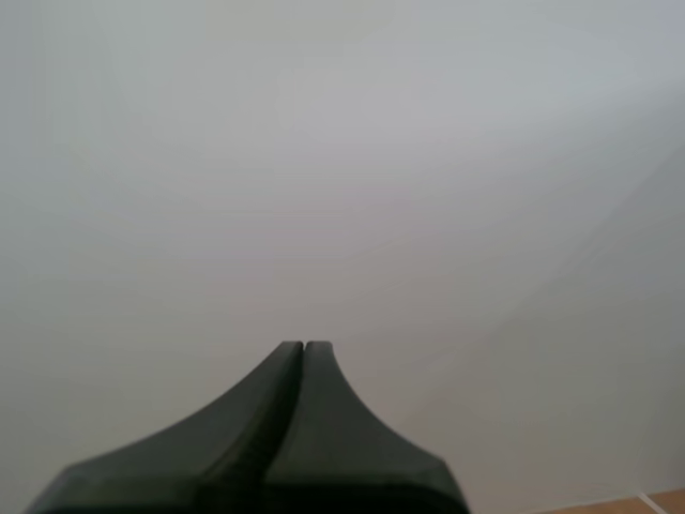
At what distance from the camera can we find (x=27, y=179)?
50.5 cm

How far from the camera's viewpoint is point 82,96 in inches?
19.74

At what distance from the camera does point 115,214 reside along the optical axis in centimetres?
52.7

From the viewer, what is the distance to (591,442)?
2.076 feet

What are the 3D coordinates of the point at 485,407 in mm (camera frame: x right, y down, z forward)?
(198, 222, 606)

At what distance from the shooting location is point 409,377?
1.932 ft

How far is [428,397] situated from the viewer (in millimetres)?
595

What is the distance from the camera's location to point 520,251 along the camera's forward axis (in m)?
0.599

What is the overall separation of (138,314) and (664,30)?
848mm

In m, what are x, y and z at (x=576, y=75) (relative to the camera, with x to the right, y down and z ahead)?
(0.327, -0.261, 0.596)

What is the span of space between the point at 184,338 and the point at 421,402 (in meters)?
0.338

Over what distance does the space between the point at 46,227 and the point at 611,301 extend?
78.8 cm

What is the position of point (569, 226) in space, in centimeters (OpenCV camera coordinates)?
(32.2, -4.4, 60.7)

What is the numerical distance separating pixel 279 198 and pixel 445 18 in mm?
333

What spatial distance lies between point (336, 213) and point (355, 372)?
0.220 meters

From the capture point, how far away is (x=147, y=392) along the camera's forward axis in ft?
1.788

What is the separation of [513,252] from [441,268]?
4.31 inches

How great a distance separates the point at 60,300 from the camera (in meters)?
0.524
